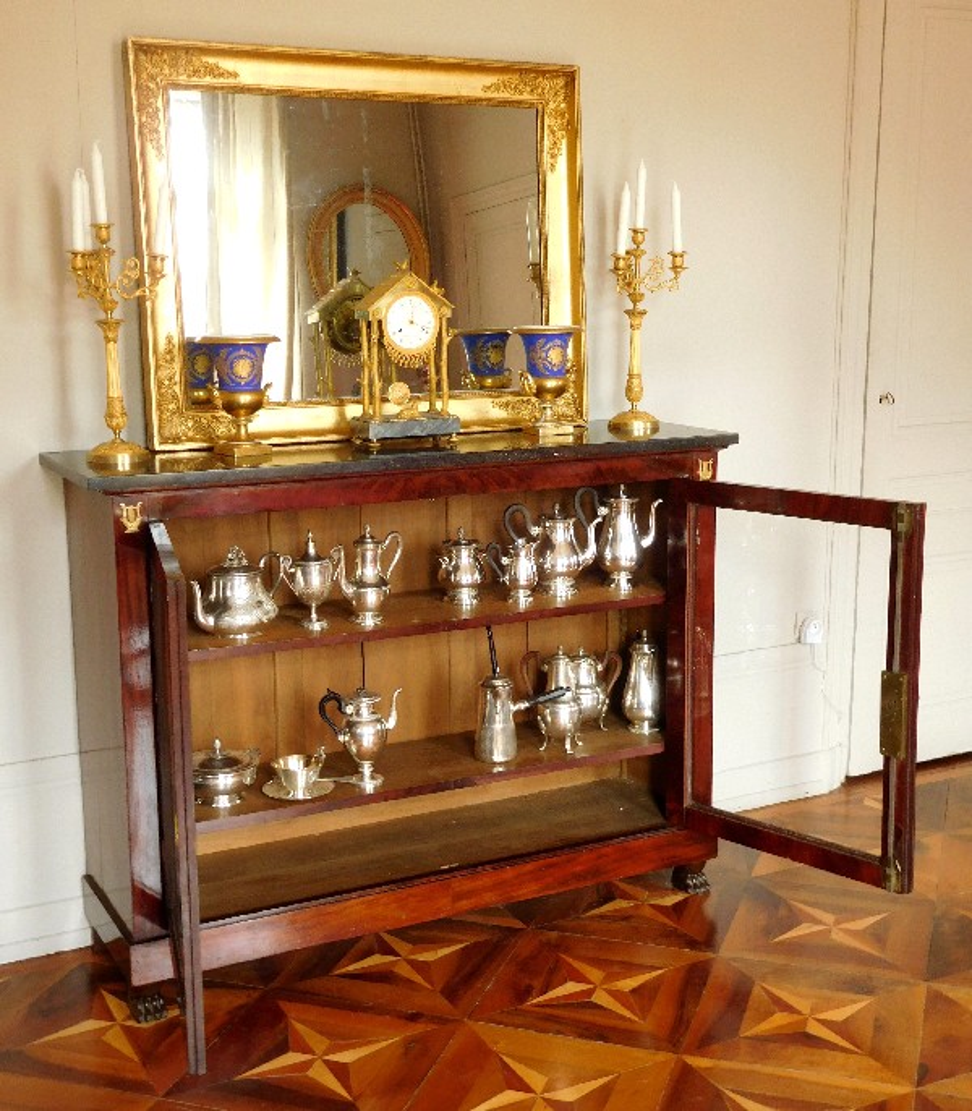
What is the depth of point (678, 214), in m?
3.352
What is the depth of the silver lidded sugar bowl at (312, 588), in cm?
304.5
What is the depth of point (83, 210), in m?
2.865
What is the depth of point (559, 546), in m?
3.311
